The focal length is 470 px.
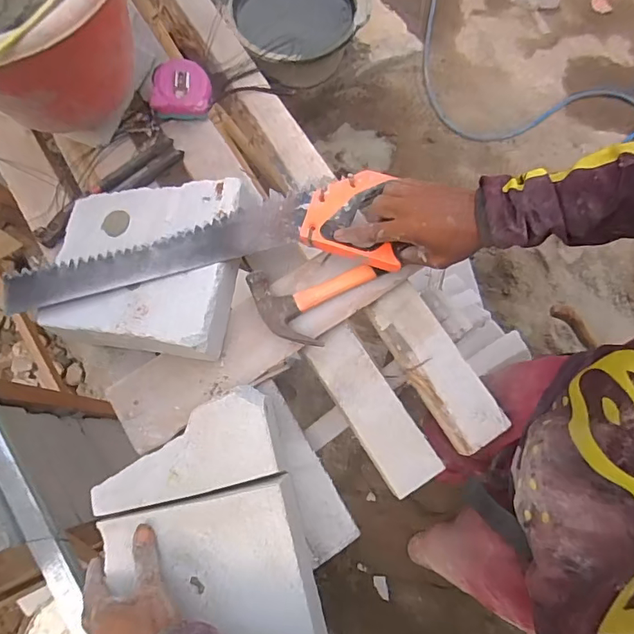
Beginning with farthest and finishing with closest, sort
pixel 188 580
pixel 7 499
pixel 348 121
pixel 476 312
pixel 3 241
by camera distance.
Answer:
pixel 348 121
pixel 3 241
pixel 476 312
pixel 7 499
pixel 188 580

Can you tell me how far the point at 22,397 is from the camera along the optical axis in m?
0.900

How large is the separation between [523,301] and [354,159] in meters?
1.067

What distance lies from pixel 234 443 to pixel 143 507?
0.114 meters

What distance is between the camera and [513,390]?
0.622m

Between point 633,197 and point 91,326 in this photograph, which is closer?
point 633,197

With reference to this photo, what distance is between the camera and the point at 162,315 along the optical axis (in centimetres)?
52.0

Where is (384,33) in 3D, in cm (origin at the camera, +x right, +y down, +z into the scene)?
(34.0, -143.2, 237.1)

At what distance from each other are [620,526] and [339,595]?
1.231 m

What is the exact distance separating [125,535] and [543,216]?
0.524 meters

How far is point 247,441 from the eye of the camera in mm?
502

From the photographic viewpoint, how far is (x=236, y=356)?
1.927 feet

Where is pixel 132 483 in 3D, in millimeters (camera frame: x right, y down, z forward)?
(-196, 177, 499)

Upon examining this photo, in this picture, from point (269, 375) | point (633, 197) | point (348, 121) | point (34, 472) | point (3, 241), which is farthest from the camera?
point (348, 121)

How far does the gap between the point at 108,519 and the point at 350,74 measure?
7.312ft

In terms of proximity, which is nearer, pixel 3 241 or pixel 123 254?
pixel 123 254

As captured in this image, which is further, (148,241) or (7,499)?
(7,499)

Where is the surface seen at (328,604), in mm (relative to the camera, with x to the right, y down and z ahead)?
(32, 816, 1329)

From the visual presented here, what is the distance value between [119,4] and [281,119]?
0.781ft

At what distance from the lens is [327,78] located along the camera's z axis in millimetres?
2148

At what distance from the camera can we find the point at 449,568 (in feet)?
2.478

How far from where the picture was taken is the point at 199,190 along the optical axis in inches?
22.38

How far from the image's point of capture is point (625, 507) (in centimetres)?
29.3
